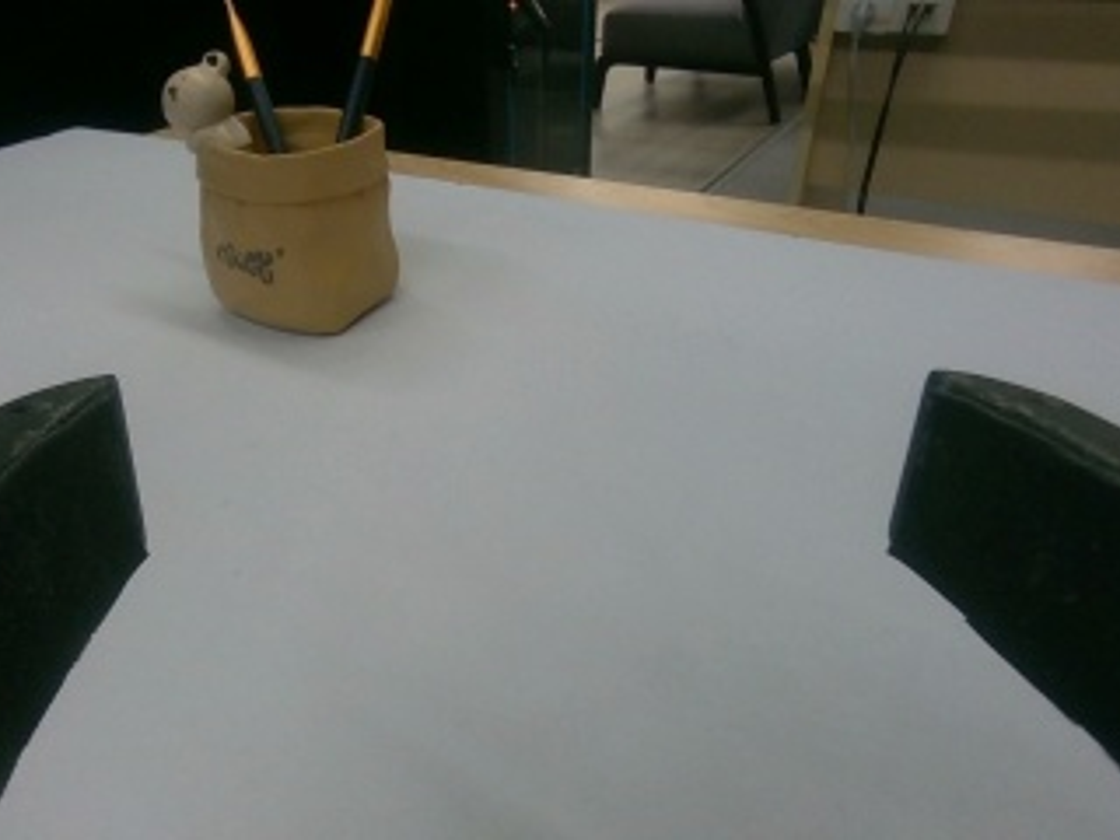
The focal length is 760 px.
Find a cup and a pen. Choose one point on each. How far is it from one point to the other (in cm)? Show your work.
Cup: at (295, 208), depth ~ 29.0 cm
Pen: at (246, 61), depth ~ 32.7 cm
Gap across the image ~ 8.0 cm
Depth gap = 32.7 - 29.0 = 3.7 cm
Total distance = sqrt(gap across the image**2 + depth gap**2) = sqrt(8.0**2 + 3.7**2) = 8.8 cm
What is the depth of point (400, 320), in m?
0.334
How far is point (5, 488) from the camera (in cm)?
6.6
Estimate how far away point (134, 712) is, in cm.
17.7
